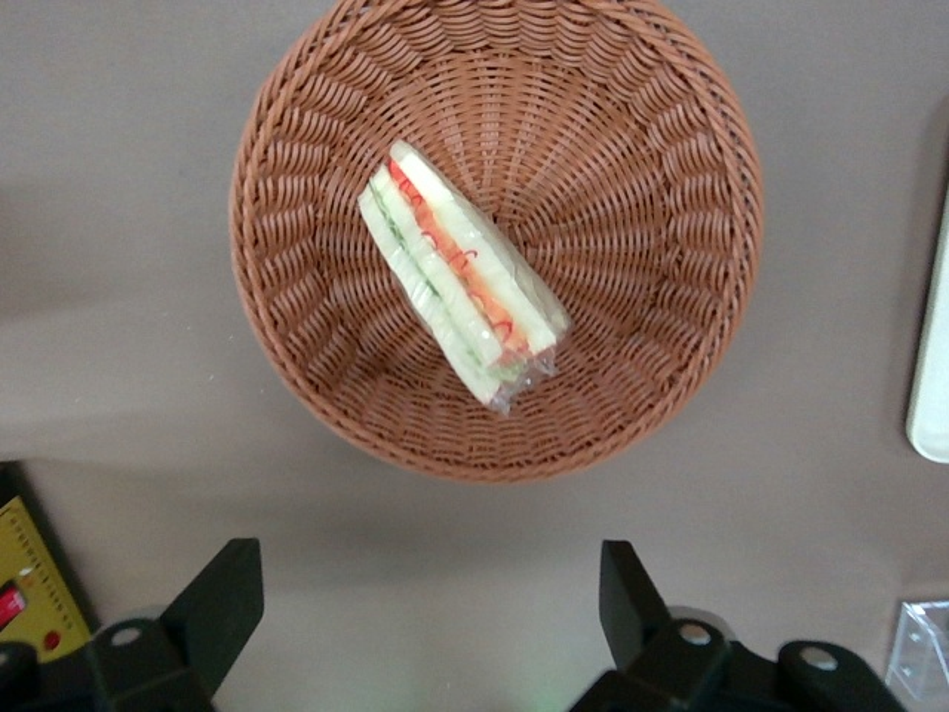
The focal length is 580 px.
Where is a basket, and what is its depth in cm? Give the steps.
Location: (584, 119)
Edge pixels: (232, 241), (759, 241)
Size in pixels = 759 − 232 = 527 px
Real size ≈ 28.8 cm
Depth = focal length × real size ÷ size in pixels = 580 × 28.8 ÷ 527 = 31.7 cm
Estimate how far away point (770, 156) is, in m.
0.347
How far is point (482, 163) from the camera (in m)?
0.338
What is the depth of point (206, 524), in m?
0.462
